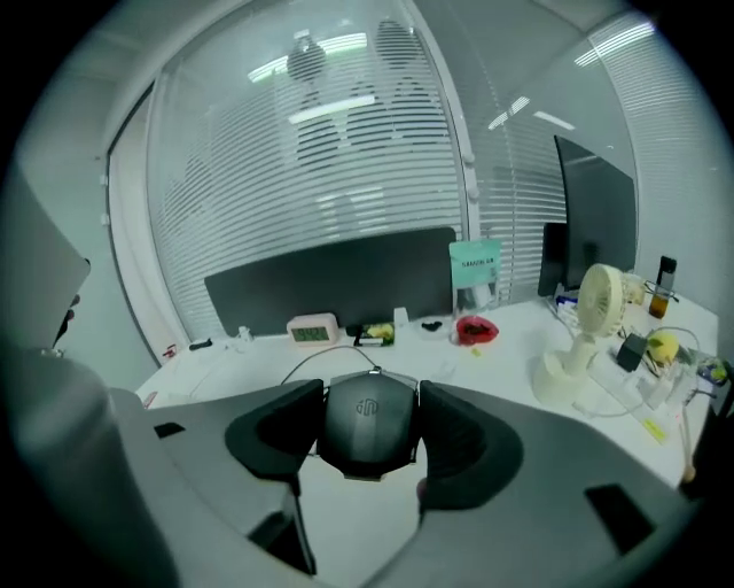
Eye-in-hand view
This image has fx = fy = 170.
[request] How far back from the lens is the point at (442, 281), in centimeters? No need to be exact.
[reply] 45 cm
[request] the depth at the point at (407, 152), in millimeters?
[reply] 393 mm
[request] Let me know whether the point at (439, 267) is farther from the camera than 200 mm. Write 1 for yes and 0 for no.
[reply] 1
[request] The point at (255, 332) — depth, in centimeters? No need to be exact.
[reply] 56 cm
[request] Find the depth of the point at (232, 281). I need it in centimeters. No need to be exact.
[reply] 50 cm
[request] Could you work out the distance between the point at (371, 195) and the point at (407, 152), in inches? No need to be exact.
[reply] 6 in
